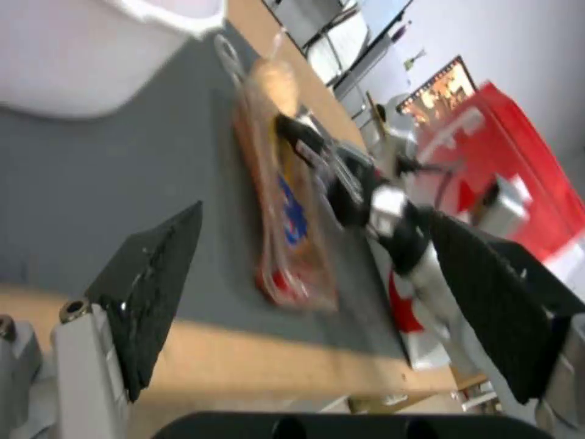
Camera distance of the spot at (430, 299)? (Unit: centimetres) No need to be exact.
31 centimetres
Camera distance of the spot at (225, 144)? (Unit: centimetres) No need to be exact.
32 centimetres
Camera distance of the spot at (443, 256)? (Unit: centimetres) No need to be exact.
11 centimetres
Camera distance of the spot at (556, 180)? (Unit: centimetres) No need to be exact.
37 centimetres
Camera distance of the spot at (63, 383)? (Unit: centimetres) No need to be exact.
6 centimetres
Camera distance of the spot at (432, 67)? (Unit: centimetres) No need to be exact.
335 centimetres
